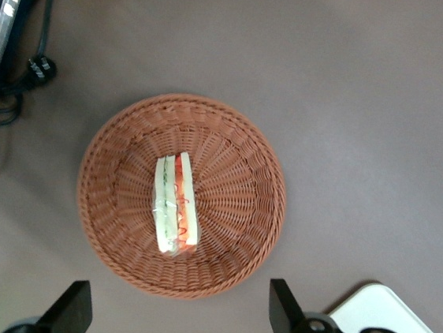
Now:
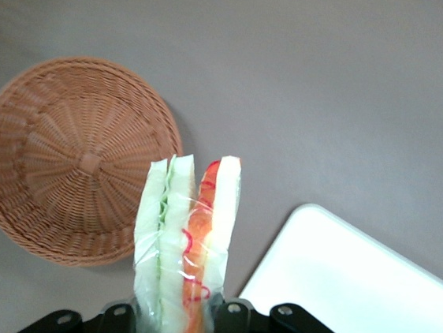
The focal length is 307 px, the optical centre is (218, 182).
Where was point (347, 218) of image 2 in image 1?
[410, 302]
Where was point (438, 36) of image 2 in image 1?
out of view
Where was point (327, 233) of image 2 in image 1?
[387, 310]
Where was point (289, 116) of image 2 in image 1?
[387, 197]
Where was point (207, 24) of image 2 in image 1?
[336, 85]
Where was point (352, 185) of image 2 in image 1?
[425, 275]
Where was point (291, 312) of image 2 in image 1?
on the gripper
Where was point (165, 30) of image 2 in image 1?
[291, 80]
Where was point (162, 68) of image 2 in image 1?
[278, 118]
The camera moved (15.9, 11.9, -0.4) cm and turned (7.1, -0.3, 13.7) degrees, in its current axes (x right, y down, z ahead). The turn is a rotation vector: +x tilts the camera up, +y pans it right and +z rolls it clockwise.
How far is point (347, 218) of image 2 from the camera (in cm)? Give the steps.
Match in image 1: (410, 302)
Lens distortion: small
Corrected for the turn = (410, 302) rotated by (-7.1, 0.3, -13.7) degrees = (451, 295)
Disparity in x = 451 − 347 = 104 px
Pixels from centre = 451 − 218 = 233 px
Depth = (focal length × move right − pixels from centre × move ahead) / disparity = (307 × 15.9 − 233 × (-0.4)) / 104 = (4881.3 − (-93.2)) / 104 = 4974.5 / 104 = 47.8 cm
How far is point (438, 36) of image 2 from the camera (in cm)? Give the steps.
Match in image 1: out of view, so can't triangulate
Depth by eye ≈ 45.5 cm
